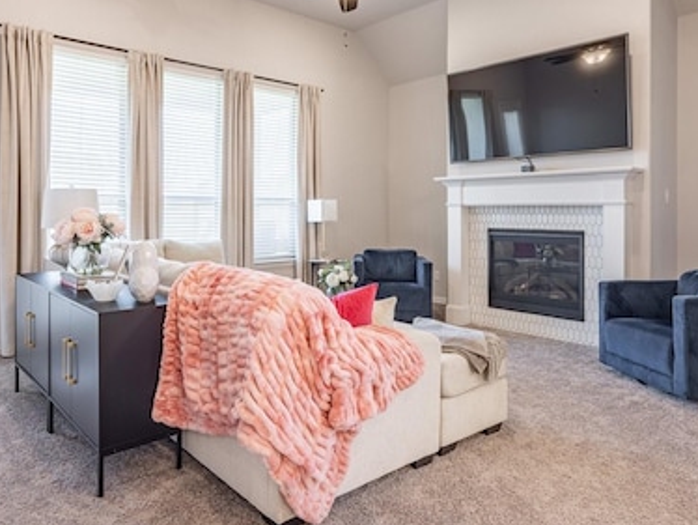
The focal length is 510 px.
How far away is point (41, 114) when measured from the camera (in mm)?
3864

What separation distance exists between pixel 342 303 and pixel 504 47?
4.04 m

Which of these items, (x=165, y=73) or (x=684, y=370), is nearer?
(x=684, y=370)

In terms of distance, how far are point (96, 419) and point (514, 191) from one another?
437 centimetres

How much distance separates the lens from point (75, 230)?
93.5 inches

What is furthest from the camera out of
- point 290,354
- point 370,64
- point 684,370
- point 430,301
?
point 370,64

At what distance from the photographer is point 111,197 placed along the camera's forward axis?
14.7 feet

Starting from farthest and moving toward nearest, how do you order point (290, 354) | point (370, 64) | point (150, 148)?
point (370, 64)
point (150, 148)
point (290, 354)

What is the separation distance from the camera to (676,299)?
364 centimetres

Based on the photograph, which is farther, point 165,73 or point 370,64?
point 370,64

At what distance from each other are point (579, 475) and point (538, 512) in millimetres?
461

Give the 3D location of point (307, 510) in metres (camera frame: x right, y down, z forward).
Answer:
(-0.18, 0.91, 2.00)

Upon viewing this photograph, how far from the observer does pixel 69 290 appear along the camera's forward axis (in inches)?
100

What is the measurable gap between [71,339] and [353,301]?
1.36m

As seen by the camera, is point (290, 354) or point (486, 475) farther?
point (486, 475)

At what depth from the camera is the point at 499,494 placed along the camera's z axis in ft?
8.18

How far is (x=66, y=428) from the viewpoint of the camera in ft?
9.17

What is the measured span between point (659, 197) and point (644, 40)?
1.35 metres

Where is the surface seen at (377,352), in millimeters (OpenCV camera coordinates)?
(101, 364, 2256)

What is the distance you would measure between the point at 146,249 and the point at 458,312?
4121 millimetres

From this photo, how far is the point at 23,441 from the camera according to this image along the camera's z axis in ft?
8.59

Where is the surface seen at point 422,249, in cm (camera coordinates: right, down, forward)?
(92, -22, 704)

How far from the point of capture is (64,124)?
4.10 m
